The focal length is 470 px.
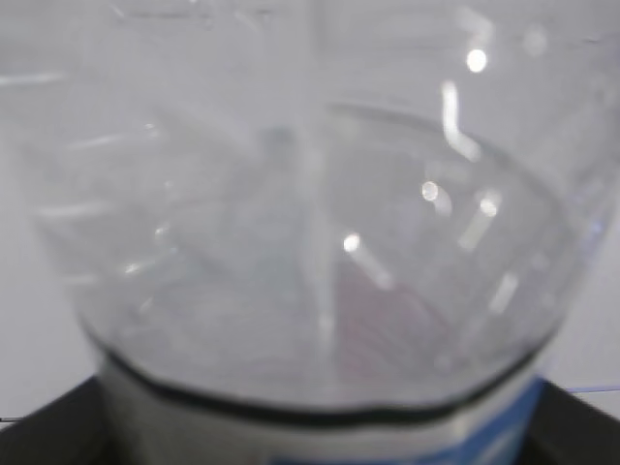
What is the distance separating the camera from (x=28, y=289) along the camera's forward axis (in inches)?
16.79

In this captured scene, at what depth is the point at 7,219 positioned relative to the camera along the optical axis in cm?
42.4

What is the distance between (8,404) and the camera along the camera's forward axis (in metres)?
0.426

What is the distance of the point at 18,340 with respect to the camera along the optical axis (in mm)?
427

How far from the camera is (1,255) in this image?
423 mm

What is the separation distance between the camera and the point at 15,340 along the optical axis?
427 millimetres

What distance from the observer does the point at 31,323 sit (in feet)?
1.403

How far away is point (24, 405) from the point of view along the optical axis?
42.1 centimetres

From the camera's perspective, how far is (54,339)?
432mm

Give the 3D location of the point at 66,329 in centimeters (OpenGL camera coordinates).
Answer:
(-22.0, -10.3, -43.0)
